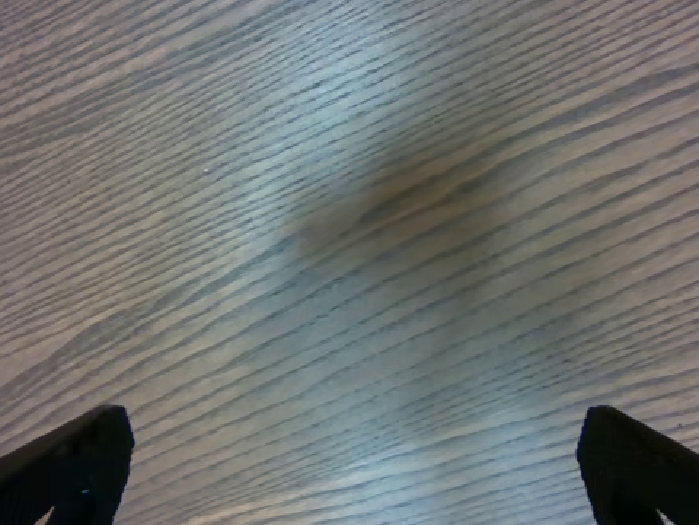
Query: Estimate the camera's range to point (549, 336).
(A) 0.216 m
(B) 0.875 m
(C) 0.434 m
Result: A
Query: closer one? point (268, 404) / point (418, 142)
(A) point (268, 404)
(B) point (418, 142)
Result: B
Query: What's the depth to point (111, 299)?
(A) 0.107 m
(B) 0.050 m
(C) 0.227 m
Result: C
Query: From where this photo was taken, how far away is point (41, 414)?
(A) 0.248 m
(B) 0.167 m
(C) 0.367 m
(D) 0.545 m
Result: A
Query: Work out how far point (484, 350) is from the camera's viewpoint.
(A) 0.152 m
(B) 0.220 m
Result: B
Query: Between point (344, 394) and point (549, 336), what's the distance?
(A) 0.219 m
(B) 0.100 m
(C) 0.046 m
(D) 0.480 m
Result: B
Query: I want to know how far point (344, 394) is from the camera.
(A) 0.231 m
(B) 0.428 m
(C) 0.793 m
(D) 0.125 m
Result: A
